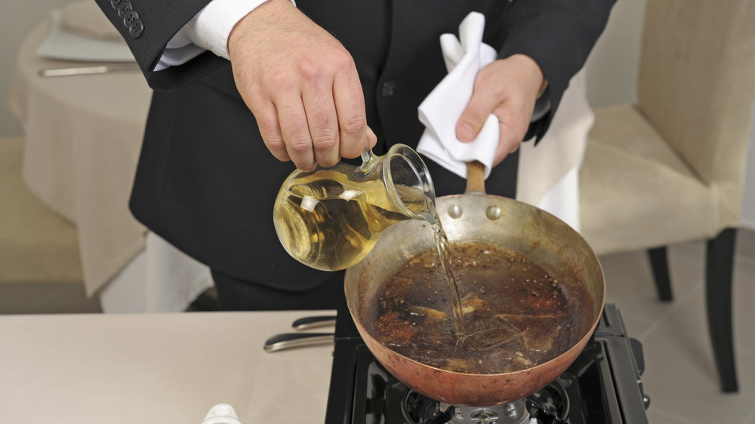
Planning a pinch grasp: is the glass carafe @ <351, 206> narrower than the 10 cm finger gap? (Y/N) Y
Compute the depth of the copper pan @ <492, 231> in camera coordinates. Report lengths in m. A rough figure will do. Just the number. 1.12
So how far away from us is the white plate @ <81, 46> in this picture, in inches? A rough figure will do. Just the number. 84
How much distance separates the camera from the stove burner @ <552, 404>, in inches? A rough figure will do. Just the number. 39
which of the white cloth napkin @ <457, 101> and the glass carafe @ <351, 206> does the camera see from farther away white cloth napkin
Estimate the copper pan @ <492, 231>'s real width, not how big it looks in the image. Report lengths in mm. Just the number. 239
